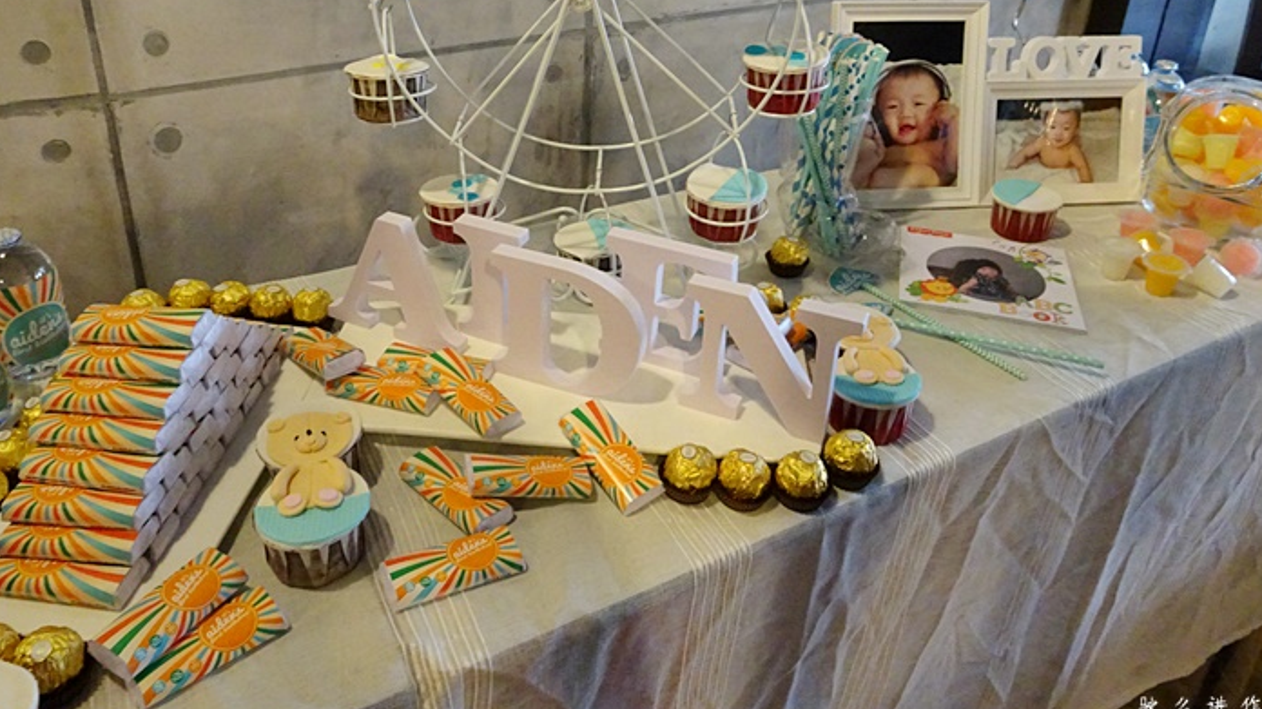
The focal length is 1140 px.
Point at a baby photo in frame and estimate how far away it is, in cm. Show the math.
Position in the image: (922, 102)
Opposite edges: (920, 2), (922, 205)
Size in pixels = √((922 − 920)² + (205 − 2)²) = 203 px
True size ≈ 21.2 cm
Distance = focal length × true size ÷ size in pixels = 1140 × 21.2 ÷ 203 = 119.1 cm
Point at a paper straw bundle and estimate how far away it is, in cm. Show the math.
Position in the image: (834, 147)
Opposite edges: (822, 247), (854, 33)
Size in pixels = √((854 − 822)² + (247 − 33)²) = 216 px
True size ≈ 20.4 cm
Distance = focal length × true size ÷ size in pixels = 1140 × 20.4 ÷ 216 = 107.7 cm
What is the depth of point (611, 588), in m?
0.768
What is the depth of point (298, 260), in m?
1.144
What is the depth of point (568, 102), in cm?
121.9
